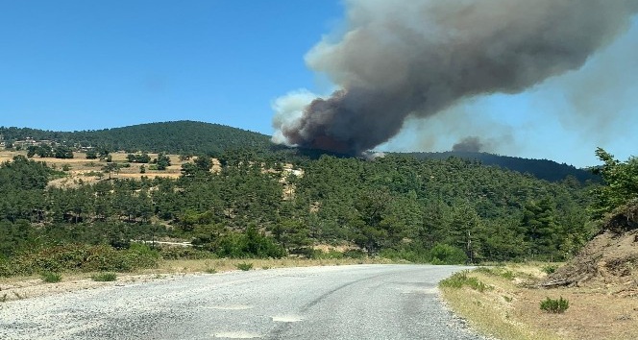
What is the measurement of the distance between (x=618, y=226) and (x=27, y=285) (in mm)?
21305

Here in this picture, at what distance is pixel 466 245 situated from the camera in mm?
76750

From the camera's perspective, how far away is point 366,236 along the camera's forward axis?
243 feet

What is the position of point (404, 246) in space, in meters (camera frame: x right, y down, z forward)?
(12.59, 11.31, 75.88)

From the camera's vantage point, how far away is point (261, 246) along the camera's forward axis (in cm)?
4809

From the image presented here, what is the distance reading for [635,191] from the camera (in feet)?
79.8

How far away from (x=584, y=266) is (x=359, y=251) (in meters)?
56.0

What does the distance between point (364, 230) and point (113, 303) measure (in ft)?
207

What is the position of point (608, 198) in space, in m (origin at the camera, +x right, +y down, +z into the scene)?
(14.40, 1.41, 25.48)

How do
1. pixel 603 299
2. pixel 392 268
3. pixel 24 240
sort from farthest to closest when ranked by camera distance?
pixel 24 240 → pixel 392 268 → pixel 603 299

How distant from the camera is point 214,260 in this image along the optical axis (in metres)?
28.9

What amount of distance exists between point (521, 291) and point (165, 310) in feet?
48.6

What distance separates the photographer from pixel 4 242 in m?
64.9

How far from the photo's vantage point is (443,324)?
10594mm

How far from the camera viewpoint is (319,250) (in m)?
72.2

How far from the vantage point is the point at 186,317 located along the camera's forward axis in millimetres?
10445

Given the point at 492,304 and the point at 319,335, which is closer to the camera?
the point at 319,335

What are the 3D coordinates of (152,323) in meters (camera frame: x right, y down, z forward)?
(-3.14, 2.88, 9.65)

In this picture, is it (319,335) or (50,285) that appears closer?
(319,335)

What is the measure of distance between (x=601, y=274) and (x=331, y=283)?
30.2 ft

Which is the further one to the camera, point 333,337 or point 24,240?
point 24,240

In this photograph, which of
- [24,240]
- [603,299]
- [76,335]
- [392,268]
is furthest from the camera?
[24,240]

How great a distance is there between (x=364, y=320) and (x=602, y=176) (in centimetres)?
2233
